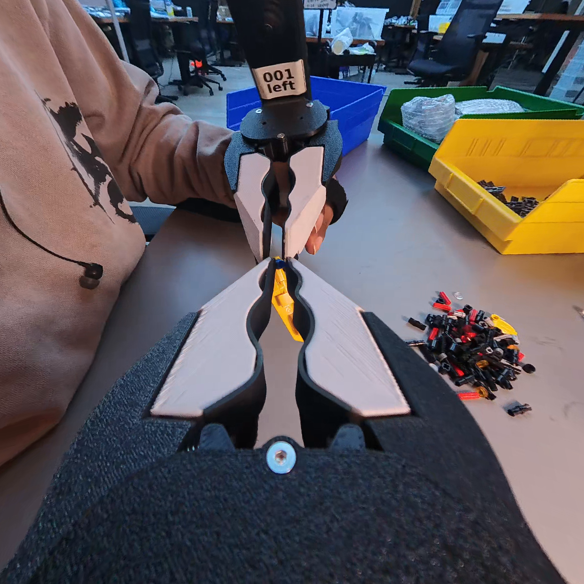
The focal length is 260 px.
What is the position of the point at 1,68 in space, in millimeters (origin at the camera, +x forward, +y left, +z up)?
(162, 188, 145)

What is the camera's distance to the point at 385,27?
470.0 cm

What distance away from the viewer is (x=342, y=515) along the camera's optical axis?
0.045 metres

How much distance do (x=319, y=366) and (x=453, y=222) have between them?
1.338 ft

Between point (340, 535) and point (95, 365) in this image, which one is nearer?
point (340, 535)

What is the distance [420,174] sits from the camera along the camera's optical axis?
0.504 meters

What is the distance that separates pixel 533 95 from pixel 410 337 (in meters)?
0.662

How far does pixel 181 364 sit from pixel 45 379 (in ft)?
0.532

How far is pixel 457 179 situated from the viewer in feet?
1.247

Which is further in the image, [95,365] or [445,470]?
[95,365]

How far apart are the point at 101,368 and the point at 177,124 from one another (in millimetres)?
311

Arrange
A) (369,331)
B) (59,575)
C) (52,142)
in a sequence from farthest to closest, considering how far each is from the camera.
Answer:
(52,142) > (369,331) > (59,575)

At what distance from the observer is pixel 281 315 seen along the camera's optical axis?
16.3 centimetres

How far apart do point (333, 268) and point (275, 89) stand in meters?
0.180

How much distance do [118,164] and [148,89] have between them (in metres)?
0.105

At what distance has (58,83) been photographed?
214 millimetres

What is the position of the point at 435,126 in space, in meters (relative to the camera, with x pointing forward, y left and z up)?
(0.472, -0.255, 0.295)

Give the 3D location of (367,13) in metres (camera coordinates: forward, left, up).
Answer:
(2.092, -0.602, 2.236)

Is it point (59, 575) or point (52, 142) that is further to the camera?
point (52, 142)

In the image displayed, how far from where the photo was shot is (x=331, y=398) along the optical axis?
0.222ft

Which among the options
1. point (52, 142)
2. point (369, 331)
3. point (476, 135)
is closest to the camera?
point (369, 331)

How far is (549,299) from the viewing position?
291 mm

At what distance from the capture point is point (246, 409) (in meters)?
0.071
